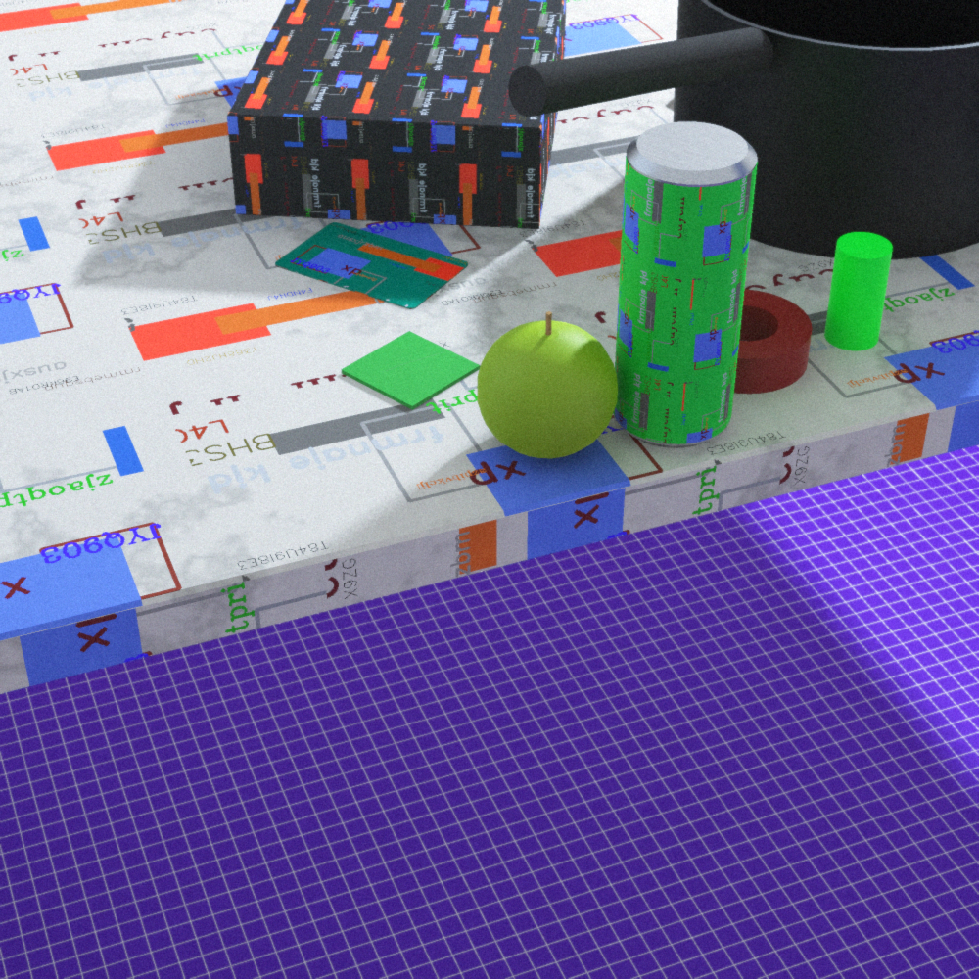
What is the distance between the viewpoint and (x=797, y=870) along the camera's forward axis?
158.4 cm

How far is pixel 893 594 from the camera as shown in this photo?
189.1 centimetres

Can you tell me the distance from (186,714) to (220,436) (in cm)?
100.5

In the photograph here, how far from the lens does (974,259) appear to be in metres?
0.913

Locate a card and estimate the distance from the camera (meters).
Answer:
[372, 264], 0.906 meters

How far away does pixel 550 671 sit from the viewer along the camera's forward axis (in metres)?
1.794

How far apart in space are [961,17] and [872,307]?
268 mm

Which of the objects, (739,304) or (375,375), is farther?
(375,375)

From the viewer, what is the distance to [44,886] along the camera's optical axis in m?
1.568

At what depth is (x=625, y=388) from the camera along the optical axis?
77.0 centimetres

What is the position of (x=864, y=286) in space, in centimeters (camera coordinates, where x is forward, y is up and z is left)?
(82.2, 9.4, -17.4)

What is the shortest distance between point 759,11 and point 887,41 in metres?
0.080

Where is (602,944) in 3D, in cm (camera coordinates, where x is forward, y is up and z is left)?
(151.8, -39.0, -9.7)

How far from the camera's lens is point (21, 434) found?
0.786 meters

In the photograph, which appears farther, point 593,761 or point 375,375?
point 593,761

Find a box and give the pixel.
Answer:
(396, 113)

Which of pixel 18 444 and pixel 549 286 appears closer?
pixel 18 444

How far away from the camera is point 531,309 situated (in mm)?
872

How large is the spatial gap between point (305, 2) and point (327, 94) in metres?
0.131
